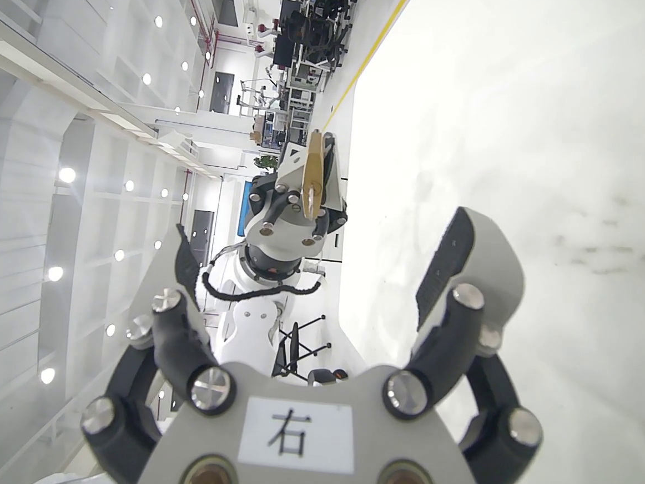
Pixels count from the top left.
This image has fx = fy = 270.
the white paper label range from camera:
5.6 cm
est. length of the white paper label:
2.5 cm
